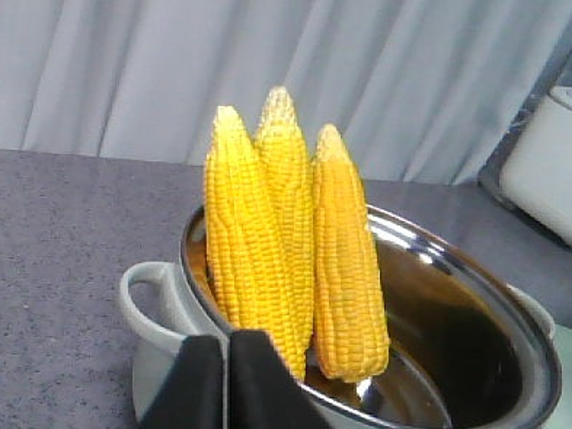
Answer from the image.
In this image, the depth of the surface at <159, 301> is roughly forty-one centimetres.
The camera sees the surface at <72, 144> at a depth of seventy-six centimetres.
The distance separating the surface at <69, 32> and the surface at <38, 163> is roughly fourteen centimetres.
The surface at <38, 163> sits seventy-two centimetres from the camera.
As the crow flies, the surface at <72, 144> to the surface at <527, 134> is sixty-one centimetres.
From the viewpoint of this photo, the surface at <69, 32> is sixty-eight centimetres away.
